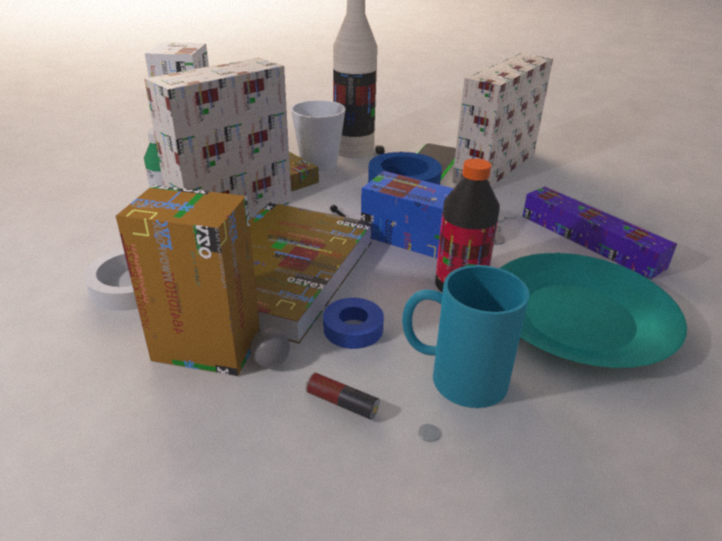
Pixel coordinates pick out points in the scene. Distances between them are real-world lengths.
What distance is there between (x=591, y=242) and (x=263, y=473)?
54.4 centimetres

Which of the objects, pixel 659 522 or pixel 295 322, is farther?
pixel 295 322

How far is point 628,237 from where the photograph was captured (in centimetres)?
75.0

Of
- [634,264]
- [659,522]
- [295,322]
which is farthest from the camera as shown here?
[634,264]

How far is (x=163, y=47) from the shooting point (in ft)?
2.721

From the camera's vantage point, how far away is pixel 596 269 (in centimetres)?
72.9

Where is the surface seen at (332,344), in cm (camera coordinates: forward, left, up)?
(62.3, 3.1, -8.0)

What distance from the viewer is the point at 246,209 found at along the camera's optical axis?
1.778ft

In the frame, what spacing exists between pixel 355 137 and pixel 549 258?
1.446ft

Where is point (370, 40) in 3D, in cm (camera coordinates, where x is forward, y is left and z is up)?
(95.5, -1.6, 38.0)

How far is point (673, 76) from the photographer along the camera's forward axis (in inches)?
61.72

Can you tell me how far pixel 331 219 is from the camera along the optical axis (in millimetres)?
791

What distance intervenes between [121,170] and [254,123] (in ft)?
1.080

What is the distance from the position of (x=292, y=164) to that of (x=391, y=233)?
254 mm

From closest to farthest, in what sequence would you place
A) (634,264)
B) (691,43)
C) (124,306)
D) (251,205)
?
(124,306), (634,264), (251,205), (691,43)

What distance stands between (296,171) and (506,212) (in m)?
0.336

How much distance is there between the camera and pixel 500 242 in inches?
31.67

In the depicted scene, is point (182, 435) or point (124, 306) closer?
point (182, 435)

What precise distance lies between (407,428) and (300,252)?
0.280 m

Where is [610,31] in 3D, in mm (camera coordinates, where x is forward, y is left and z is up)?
(2056, -886, 851)

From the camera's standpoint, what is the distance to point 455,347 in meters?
0.523

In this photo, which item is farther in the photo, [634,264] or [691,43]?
[691,43]

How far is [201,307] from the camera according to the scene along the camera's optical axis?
538mm
